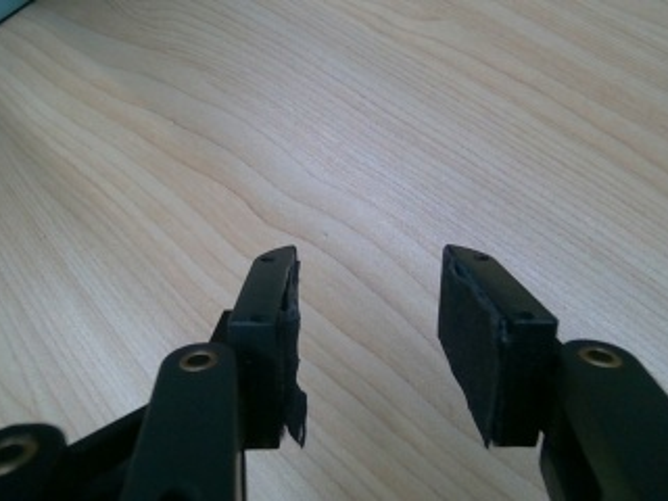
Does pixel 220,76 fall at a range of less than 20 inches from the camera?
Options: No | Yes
Yes

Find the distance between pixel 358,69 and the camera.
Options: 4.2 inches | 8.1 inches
8.1 inches

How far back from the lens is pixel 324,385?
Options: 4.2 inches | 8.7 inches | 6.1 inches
6.1 inches

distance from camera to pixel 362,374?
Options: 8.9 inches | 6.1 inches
6.1 inches

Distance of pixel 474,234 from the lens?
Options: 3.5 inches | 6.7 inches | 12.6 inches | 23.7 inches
6.7 inches

